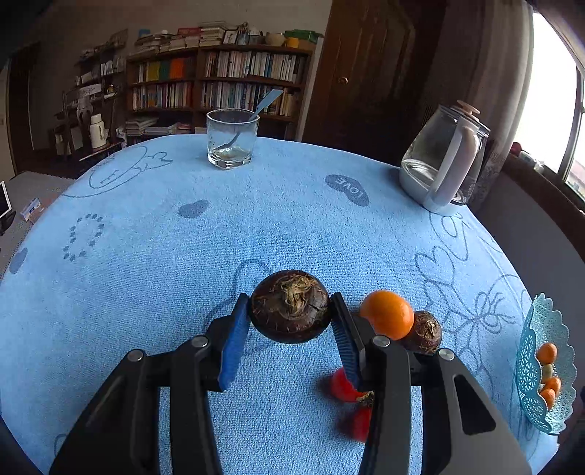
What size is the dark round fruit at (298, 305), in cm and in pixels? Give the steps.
True size ≈ 3.9 cm
Edge pixels: (250, 309), (328, 304)
Size in the image = √((328 - 250)² + (309 - 304)²) = 78 px
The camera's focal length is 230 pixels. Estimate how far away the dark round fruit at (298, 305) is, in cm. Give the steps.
Distance = focal length × true size / size in the image = 230 × 3.9 / 78 = 11.5 cm
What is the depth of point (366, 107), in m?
1.42
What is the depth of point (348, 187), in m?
0.32
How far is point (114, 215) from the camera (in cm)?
18.5
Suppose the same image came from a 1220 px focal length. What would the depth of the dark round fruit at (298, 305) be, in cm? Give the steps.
Distance = focal length × true size / size in the image = 1220 × 3.9 / 78 = 61.0 cm
